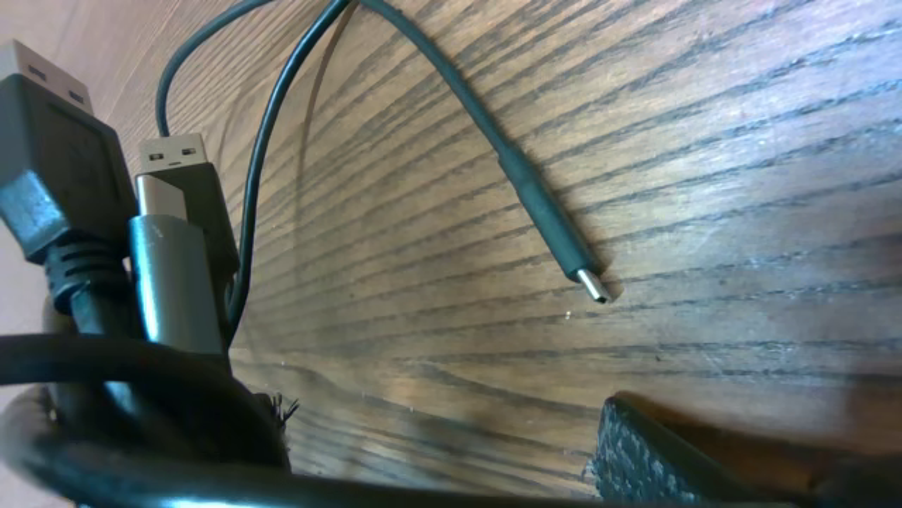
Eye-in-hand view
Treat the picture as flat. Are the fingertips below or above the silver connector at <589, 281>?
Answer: below
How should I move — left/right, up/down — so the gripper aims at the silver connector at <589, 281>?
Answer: right by 31 millimetres; up by 24 millimetres
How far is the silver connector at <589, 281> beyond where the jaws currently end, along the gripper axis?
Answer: 16 millimetres
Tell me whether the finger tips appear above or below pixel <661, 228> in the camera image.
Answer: below
